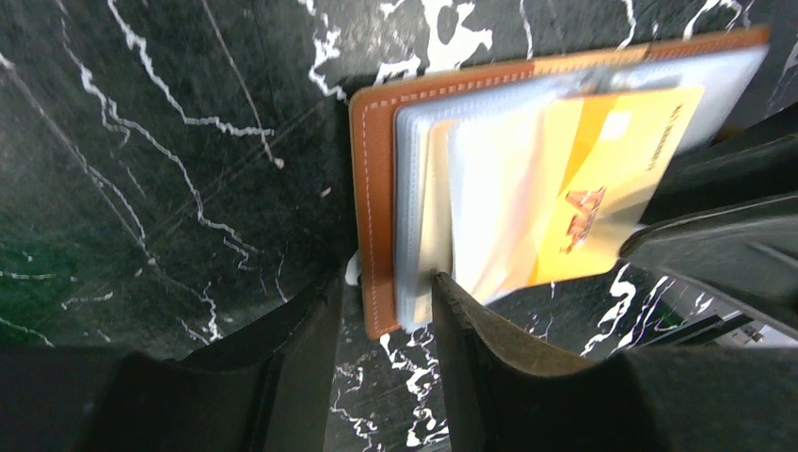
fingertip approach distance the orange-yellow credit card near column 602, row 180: 2.5 centimeters
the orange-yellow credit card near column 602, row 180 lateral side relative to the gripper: Right
